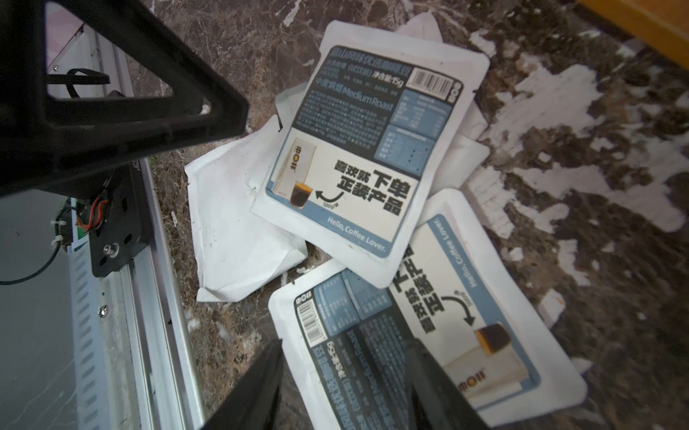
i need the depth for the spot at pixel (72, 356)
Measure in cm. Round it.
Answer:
roughly 22 centimetres
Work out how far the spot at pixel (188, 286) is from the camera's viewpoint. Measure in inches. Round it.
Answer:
roughly 8 inches
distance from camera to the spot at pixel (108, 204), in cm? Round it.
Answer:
roughly 23 centimetres
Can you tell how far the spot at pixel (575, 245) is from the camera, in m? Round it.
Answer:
roughly 0.11 metres
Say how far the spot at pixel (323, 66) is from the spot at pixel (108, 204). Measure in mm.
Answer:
roughly 246 millimetres
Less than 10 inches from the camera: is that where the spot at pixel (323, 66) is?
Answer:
yes
